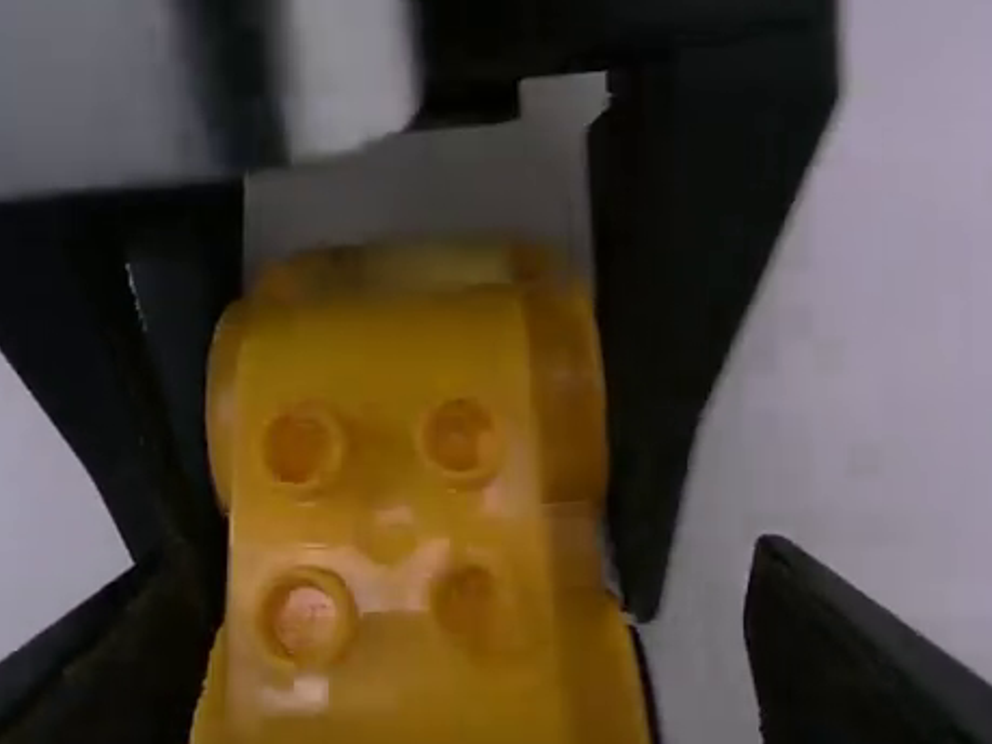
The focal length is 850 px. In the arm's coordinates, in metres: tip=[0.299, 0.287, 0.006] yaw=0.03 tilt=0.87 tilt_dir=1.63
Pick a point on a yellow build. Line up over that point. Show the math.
Yellow build: at (400, 509)
Where the gripper would land: (475, 591)
Error right in the image ~ -0.008 m
Error up in the image ~ 0.008 m
Image right, in the arm's axes = (cos(yaw), sin(yaw)) = (cos(0.03), sin(0.03)) = (1.000, 0.030)
Image up, in the arm's axes = (-sin(yaw), cos(yaw)) = (-0.030, 1.000)
Move = error right * image right + error up * image up = -0.008 * (1.000, 0.030) + 0.008 * (-0.030, 1.000) = (-0.008, 0.008) m
Target = tip + move = (0.299, 0.287) + (-0.008, 0.008) = (0.291, 0.295) m
Distance to move = sqrt((-0.008)**2 + 0.008**2) = 0.011 m
Lined up already (within 0.02 m)? 0.011 < 0.02, so yes
